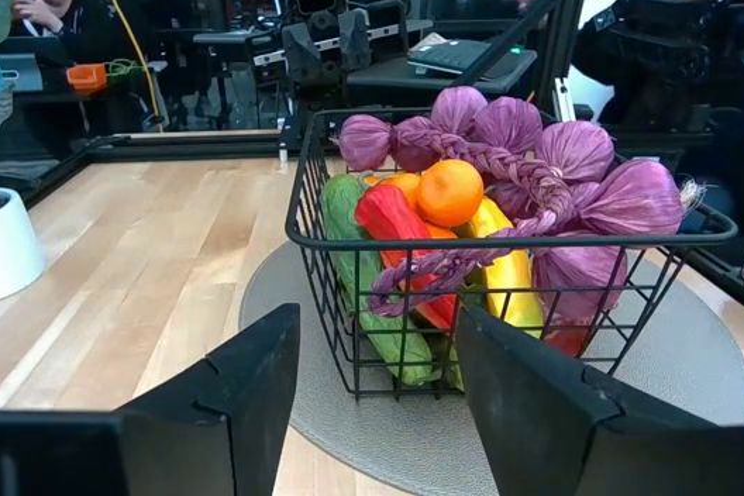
* **the red pepper @ column 386, row 216 or the basket @ column 378, row 378 nearest fingertips:** the red pepper
* **lateral gap to the cucumber @ column 343, row 188:** left by 0.8 cm
